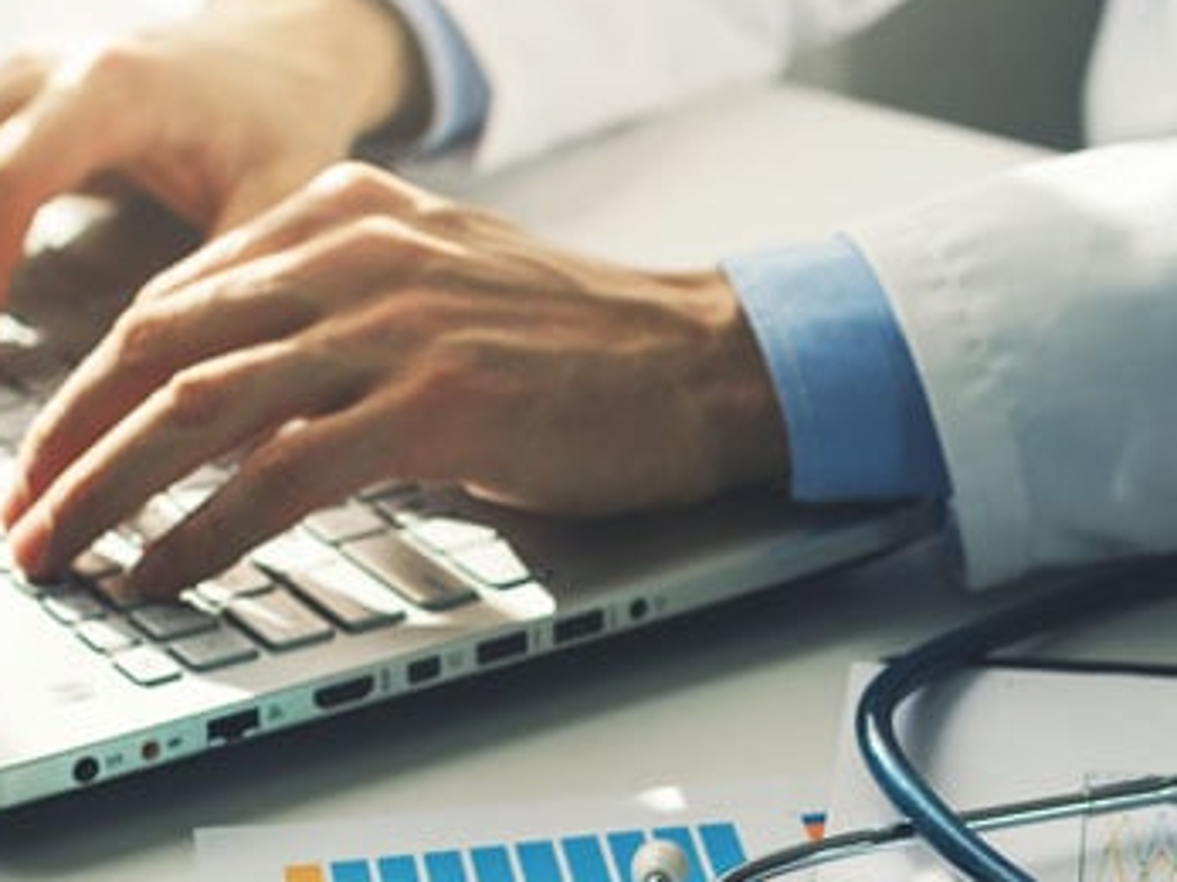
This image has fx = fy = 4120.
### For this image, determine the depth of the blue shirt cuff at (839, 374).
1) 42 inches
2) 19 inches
1

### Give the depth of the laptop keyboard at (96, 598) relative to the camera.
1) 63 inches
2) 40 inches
2

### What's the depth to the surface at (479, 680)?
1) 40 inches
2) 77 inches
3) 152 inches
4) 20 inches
1

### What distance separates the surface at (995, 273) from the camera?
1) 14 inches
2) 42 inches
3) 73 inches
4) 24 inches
2

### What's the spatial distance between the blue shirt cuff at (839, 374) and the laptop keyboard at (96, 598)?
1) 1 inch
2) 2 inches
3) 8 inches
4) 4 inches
3

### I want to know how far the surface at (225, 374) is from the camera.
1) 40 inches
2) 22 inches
1

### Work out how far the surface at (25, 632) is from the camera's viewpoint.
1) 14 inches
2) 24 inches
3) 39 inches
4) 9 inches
3

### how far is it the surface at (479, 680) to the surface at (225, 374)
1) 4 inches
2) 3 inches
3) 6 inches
1

